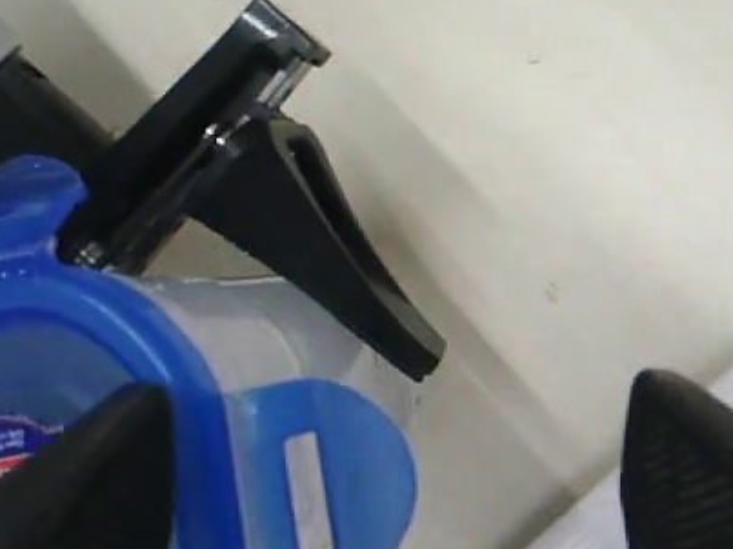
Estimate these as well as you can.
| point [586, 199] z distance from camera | 11.1 inches |
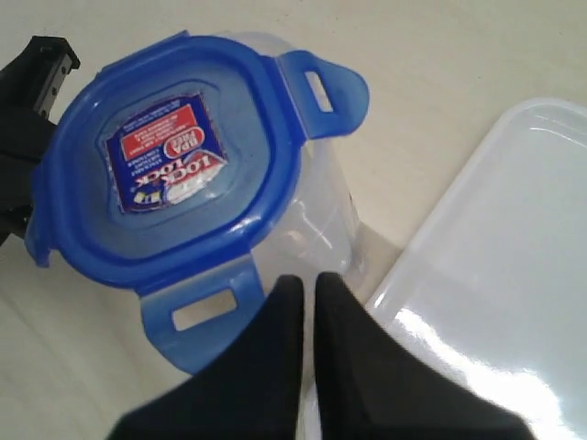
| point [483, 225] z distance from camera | 11.2 inches |
